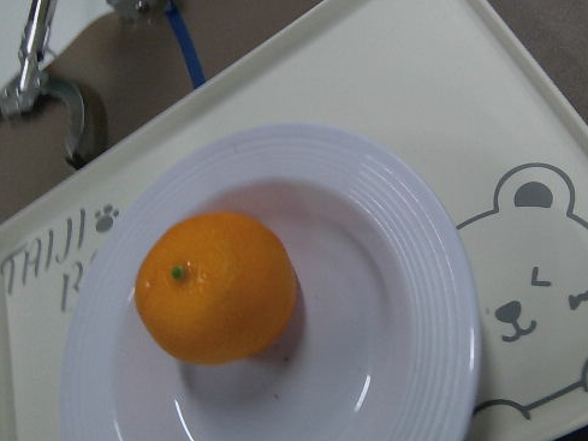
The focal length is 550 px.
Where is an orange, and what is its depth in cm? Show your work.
Location: (217, 279)
Endpoints: (144, 324), (286, 253)
Size in the image = sqrt((286 - 144)^2 + (324 - 253)^2) = 159 px
Physical size: about 6.6 cm
Distance = focal length * physical size / size in the image = 550 * 6.6 / 159 = 22.8 cm
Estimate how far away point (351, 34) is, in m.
0.328
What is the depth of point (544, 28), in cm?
28.2
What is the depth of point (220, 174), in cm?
27.5
